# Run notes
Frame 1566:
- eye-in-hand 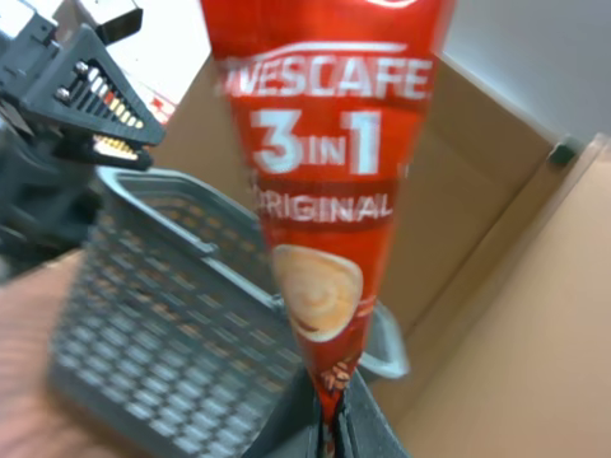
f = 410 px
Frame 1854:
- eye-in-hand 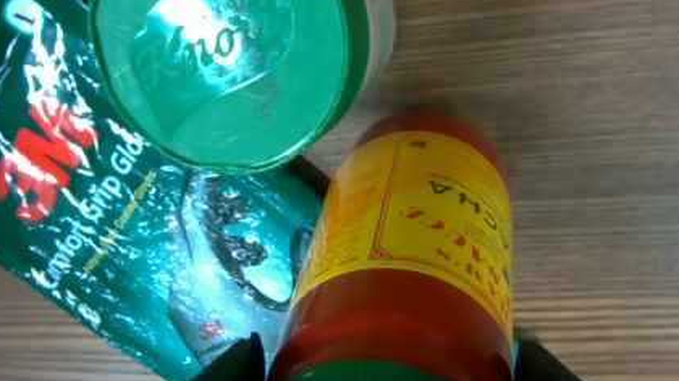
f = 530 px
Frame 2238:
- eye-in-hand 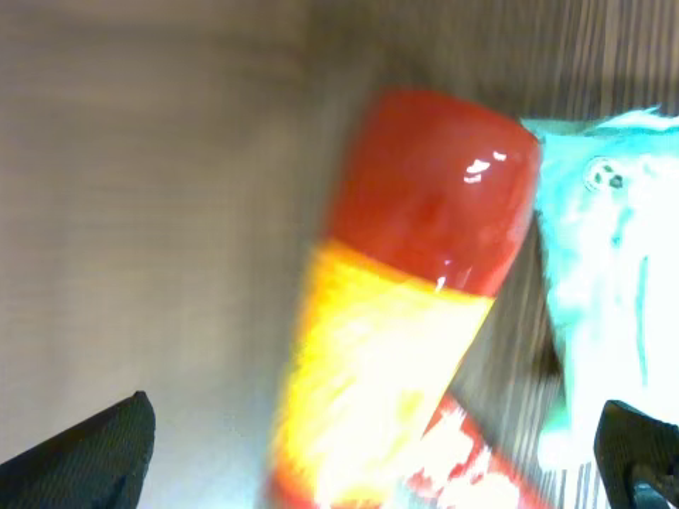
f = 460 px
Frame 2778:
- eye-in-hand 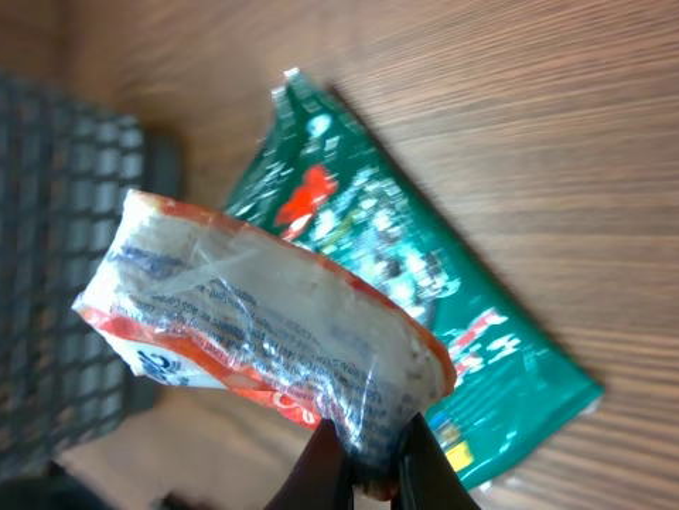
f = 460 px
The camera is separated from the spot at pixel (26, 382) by 428 millimeters.
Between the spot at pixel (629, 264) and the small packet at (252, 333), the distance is 201 millimeters.
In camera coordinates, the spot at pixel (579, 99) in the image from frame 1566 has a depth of 1983 millimeters.
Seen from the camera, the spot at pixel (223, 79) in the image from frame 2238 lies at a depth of 173 millimeters.
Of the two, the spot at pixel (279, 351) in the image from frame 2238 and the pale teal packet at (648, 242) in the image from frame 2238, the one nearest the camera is the pale teal packet at (648, 242) in the image from frame 2238.
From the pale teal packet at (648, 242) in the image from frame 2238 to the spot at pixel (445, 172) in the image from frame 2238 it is 84 millimeters.
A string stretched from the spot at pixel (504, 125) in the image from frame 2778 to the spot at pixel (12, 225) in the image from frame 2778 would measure 396 millimeters.
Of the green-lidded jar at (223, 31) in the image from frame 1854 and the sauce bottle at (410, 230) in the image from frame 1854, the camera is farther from the green-lidded jar.
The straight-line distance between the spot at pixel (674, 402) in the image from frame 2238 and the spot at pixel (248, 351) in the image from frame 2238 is 156 millimeters.
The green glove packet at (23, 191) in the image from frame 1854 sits 244 millimeters from the camera.
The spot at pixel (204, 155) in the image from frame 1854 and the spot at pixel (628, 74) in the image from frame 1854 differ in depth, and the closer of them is the spot at pixel (204, 155) in the image from frame 1854.
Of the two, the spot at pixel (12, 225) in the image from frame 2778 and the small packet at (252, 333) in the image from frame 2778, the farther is the spot at pixel (12, 225) in the image from frame 2778.
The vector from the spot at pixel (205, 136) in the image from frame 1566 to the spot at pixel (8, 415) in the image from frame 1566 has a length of 582 millimeters.
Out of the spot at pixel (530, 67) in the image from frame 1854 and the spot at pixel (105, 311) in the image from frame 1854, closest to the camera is the spot at pixel (530, 67) in the image from frame 1854.
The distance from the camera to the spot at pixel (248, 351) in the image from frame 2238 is 180 millimeters.
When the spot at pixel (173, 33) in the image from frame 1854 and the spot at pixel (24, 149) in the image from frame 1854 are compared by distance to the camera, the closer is the spot at pixel (173, 33) in the image from frame 1854.
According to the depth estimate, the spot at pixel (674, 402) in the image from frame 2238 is 152 millimeters from the camera.
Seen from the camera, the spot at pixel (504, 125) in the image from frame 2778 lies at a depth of 257 millimeters.
